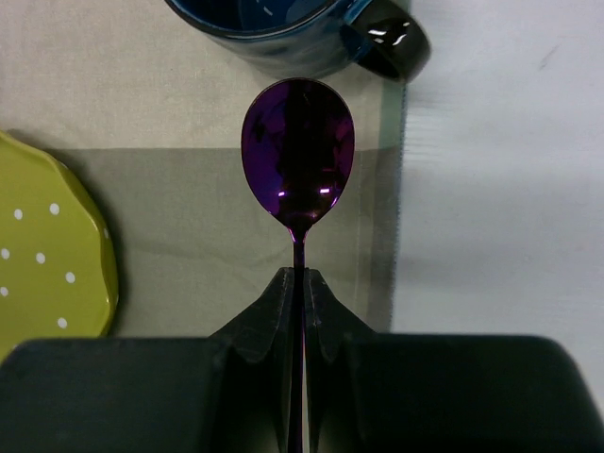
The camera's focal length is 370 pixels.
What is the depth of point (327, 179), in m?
0.12
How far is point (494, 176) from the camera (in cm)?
19.4
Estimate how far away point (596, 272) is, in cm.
19.0
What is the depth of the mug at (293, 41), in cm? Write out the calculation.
Real size ≈ 7.7 cm
Edge pixels: (215, 41), (427, 41)
Size in pixels = 427 − 215 = 212 px
Depth = focal length × real size ÷ size in pixels = 370 × 7.7 ÷ 212 = 13.4 cm
